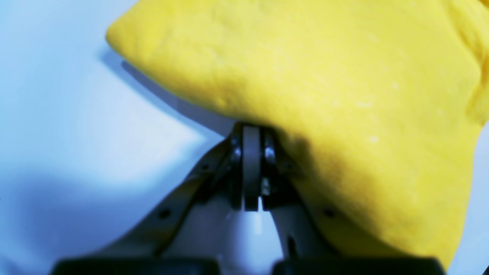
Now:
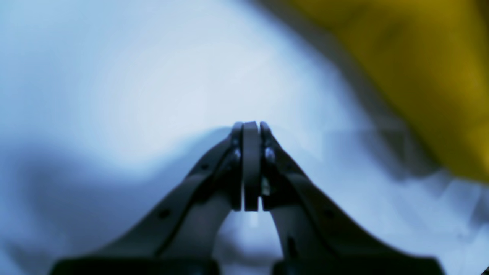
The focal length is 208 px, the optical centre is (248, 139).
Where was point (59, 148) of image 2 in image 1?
out of view
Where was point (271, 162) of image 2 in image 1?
on the gripper
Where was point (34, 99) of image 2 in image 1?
out of view
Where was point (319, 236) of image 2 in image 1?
on the gripper
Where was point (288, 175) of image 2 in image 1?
on the gripper
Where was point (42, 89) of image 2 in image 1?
out of view
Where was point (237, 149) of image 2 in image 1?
on the gripper
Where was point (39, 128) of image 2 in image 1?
out of view
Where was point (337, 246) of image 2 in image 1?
on the gripper
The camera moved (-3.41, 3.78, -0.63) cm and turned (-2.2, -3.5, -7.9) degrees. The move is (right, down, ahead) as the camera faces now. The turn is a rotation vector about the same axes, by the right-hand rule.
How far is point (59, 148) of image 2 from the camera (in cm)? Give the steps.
Same point in image 1: out of view, so can't triangulate
Depth by eye ≈ 12.6 cm
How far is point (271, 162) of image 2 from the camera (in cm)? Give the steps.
Same point in image 1: it moves with the camera, so can't triangulate
Depth by eye ≈ 8.7 cm
